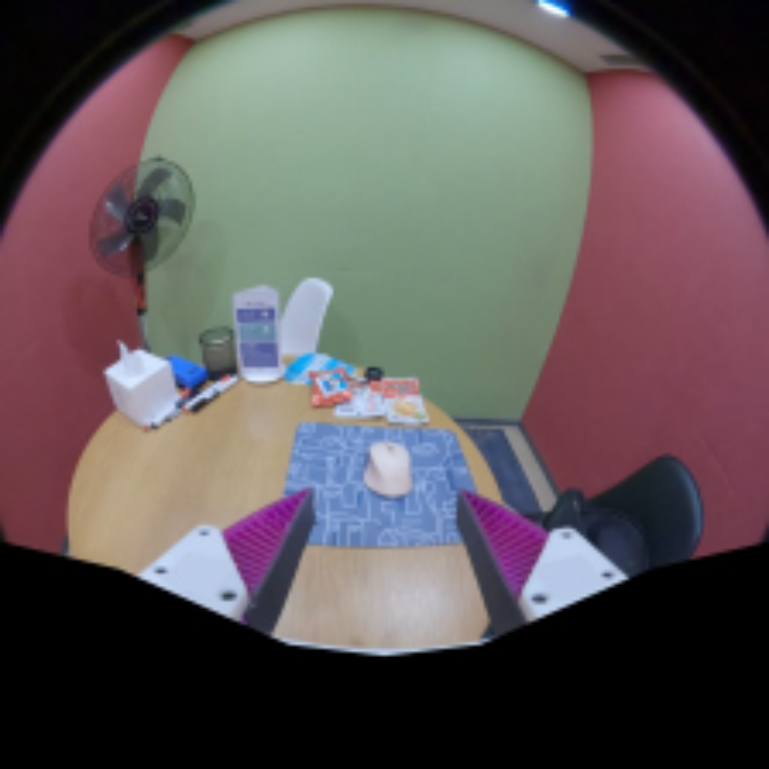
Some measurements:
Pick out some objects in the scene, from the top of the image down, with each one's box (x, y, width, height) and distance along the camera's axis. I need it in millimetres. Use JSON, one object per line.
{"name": "white chair", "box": [282, 278, 51, 79], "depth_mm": 1076}
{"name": "white display stand", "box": [233, 285, 52, 99], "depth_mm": 569}
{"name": "dark glass cup", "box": [199, 326, 38, 55], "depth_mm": 592}
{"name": "white tissue box", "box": [103, 350, 76, 76], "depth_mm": 422}
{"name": "blue plastic packet", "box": [285, 354, 72, 30], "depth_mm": 741}
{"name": "blue box", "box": [168, 357, 41, 31], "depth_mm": 559}
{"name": "red snack packet", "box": [309, 367, 45, 42], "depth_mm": 612}
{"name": "marker pen", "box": [185, 374, 52, 38], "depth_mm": 580}
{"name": "blue patterned mouse pad", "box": [285, 422, 189, 124], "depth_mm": 478}
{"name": "white computer mouse", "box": [364, 443, 48, 55], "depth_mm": 431}
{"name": "white display stand", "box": [137, 525, 110, 96], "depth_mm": 68}
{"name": "white display stand", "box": [518, 529, 110, 92], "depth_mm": 70}

